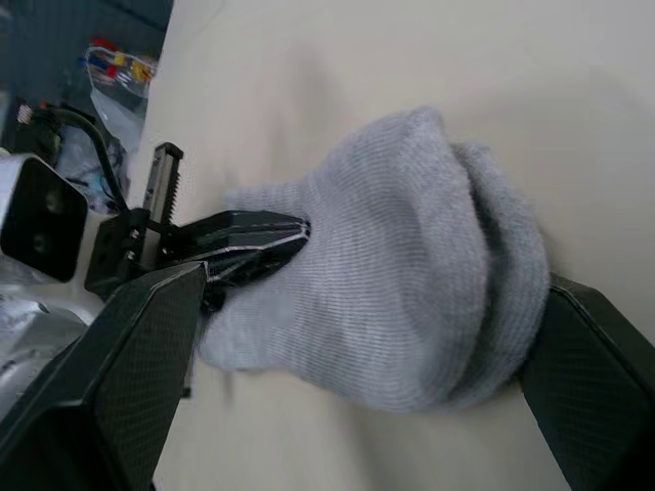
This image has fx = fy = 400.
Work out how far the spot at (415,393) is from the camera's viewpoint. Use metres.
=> 0.088 metres
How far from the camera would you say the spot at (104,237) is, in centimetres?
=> 18.6 centimetres
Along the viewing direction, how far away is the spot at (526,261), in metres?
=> 0.075 metres
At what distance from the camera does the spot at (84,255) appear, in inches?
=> 7.2 inches
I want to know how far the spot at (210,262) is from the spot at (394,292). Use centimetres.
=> 9.9 centimetres
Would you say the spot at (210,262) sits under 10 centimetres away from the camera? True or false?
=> false
